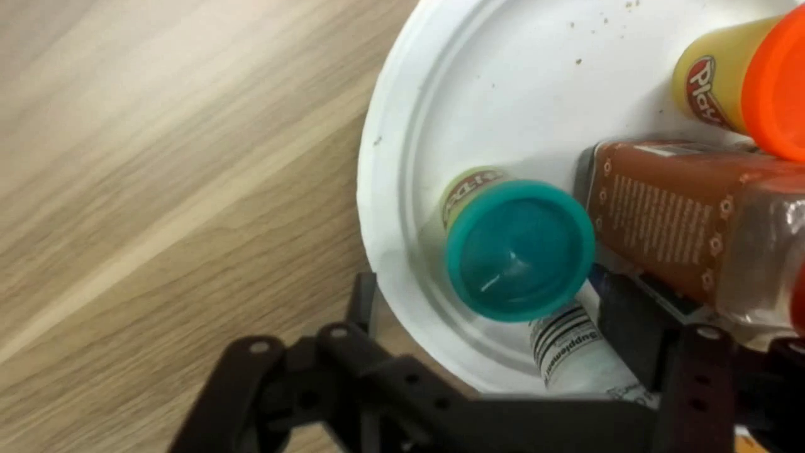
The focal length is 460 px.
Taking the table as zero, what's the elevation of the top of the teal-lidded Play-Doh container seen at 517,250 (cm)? 6.1
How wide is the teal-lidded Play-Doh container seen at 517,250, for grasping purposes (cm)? 4.8
